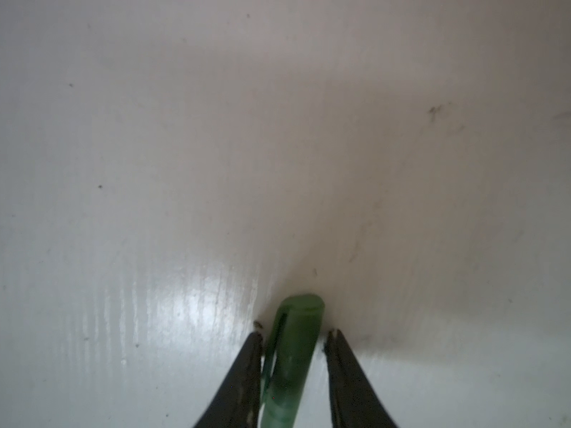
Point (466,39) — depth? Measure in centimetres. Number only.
7.2
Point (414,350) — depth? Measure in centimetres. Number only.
9.7
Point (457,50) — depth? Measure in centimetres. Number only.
7.2
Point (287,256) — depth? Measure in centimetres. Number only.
9.1
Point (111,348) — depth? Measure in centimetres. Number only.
10.1
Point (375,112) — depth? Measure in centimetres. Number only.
7.8
